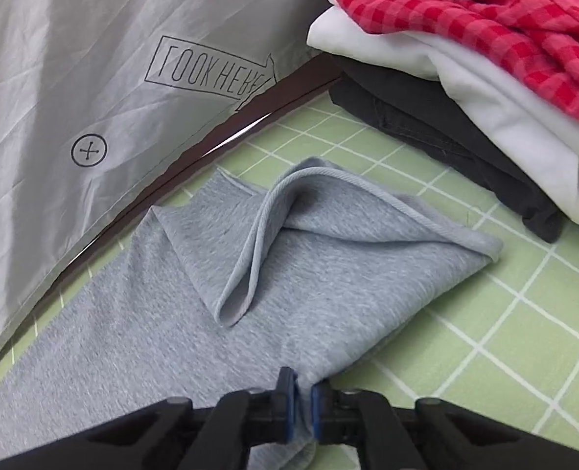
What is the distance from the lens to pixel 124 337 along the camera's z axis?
0.727 ft

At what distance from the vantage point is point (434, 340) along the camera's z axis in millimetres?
155

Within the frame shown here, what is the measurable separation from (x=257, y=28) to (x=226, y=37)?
1.23 inches

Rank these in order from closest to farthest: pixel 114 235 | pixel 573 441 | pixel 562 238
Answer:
pixel 573 441 → pixel 562 238 → pixel 114 235

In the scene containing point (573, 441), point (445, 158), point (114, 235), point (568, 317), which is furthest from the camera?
point (114, 235)

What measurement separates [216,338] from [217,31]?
23.2 cm

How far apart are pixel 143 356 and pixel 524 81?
240 millimetres

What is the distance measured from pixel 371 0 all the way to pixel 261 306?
0.18 meters

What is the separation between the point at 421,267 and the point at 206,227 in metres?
0.17

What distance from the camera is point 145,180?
11.54 inches

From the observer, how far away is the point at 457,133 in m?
0.21

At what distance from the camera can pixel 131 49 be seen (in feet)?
0.76

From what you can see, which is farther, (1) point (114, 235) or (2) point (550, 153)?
(1) point (114, 235)

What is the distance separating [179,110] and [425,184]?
19.6cm

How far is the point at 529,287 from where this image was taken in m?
0.16

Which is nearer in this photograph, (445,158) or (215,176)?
(445,158)

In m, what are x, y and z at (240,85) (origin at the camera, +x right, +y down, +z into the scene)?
(-0.044, -0.134, 0.304)

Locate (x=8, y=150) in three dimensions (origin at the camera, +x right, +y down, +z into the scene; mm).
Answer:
(-216, -74, 214)

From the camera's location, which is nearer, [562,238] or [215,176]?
[562,238]

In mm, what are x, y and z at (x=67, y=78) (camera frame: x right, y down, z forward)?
(-163, -122, 216)

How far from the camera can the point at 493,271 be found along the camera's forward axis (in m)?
0.17

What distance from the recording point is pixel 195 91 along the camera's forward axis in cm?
27.6

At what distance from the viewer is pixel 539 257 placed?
0.542 feet
